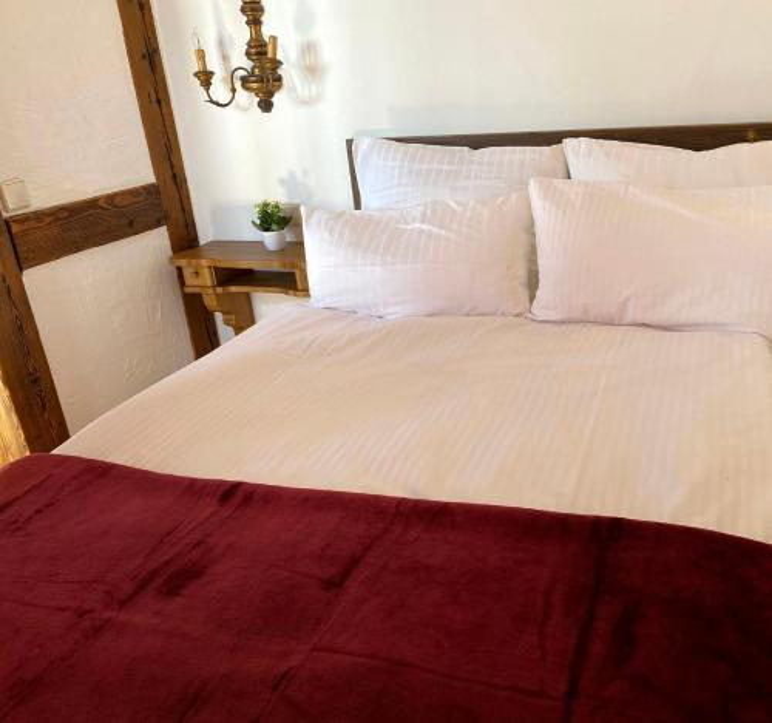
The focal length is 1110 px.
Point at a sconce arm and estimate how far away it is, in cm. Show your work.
Location: (207, 85)
Opposite edges: (203, 87), (247, 74)
Apparent span = √((247 - 203)² + (87 - 74)²) = 46 px
True span ≈ 15.7 cm
Depth = focal length × true span / apparent span = 1110 × 15.7 / 46 = 378.8 cm
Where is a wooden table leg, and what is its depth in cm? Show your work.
Location: (232, 309)
Opposite edges: (204, 294), (253, 322)
Apparent span = √((253 - 204)² + (322 - 294)²) = 56 px
True span ≈ 21.3 cm
Depth = focal length × true span / apparent span = 1110 × 21.3 / 56 = 422.2 cm
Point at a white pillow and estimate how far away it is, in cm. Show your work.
Location: (422, 258)
Opposite edges: (308, 263), (527, 255)
Apparent span = √((527 - 308)² + (263 - 255)²) = 219 px
True span ≈ 65.2 cm
Depth = focal length × true span / apparent span = 1110 × 65.2 / 219 = 330.5 cm
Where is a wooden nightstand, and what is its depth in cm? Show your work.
Location: (241, 275)
Opposite edges: (184, 277), (304, 274)
Apparent span = √((304 - 184)² + (277 - 274)²) = 120 px
True span ≈ 43.8 cm
Depth = focal length × true span / apparent span = 1110 × 43.8 / 120 = 405.1 cm
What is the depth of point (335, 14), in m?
3.68
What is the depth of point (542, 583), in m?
2.33
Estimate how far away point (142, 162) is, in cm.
401.9
